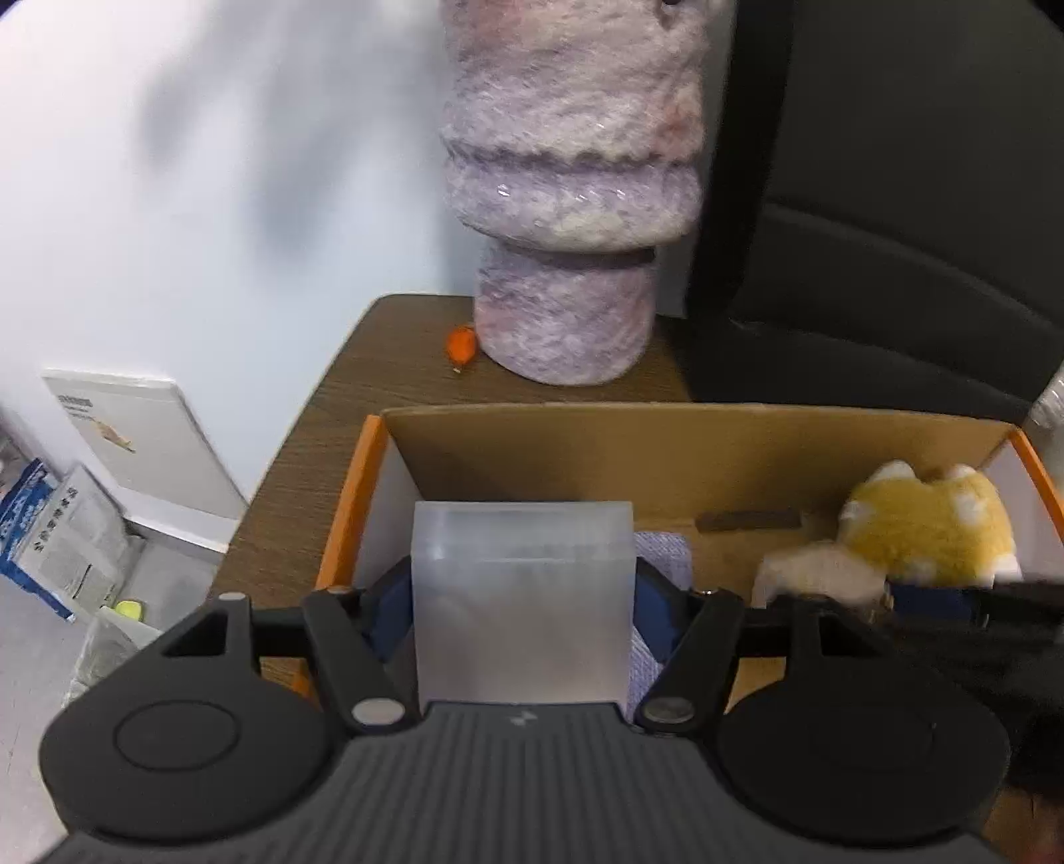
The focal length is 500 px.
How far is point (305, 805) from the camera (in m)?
0.039
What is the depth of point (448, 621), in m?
0.121
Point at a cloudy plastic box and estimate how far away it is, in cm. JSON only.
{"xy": [521, 597], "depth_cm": 12.1}
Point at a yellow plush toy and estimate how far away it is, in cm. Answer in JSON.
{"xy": [931, 538], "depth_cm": 15.5}
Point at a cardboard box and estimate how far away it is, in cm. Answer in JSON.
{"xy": [664, 452], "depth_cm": 18.5}
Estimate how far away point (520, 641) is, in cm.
12.1
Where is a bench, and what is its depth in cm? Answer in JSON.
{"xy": [346, 426], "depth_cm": 26.4}
